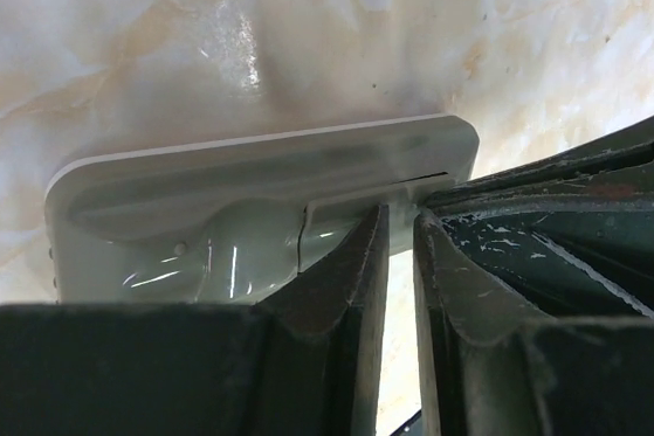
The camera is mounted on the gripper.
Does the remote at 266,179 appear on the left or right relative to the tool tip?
left
